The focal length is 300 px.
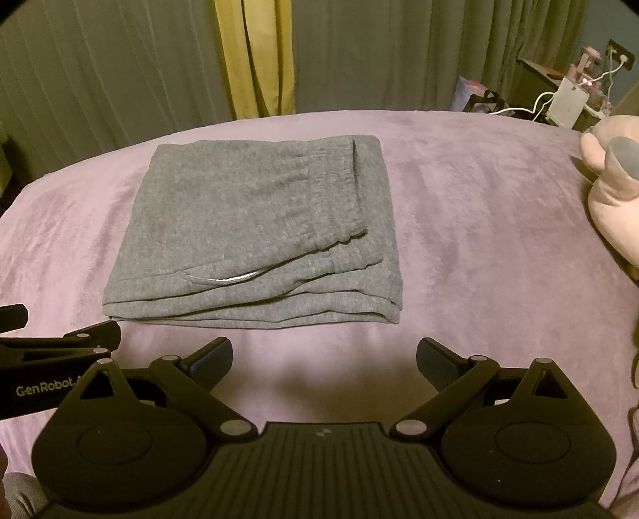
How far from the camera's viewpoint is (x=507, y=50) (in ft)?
2.808

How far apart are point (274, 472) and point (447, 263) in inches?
13.29

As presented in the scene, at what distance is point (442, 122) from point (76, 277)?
69.9 centimetres

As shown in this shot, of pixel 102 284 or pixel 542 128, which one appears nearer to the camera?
pixel 102 284

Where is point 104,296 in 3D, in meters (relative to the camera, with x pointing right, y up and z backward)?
(-0.260, -0.029, -0.283)

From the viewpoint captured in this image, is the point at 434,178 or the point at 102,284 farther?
the point at 434,178

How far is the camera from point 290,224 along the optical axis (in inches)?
11.80

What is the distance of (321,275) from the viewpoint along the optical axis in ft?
0.973

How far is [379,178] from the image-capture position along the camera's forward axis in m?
0.358

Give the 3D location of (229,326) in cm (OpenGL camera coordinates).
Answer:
(-10.0, -5.8, -30.2)

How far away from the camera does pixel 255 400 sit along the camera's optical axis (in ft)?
0.870

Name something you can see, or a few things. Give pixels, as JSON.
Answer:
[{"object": "pink plush toy", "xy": [611, 179]}]

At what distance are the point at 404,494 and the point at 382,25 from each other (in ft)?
4.154

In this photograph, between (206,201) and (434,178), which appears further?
(434,178)

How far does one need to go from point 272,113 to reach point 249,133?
0.692 m

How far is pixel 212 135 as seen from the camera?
519 mm

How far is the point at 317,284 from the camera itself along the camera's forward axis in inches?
11.55

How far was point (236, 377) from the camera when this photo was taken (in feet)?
0.910
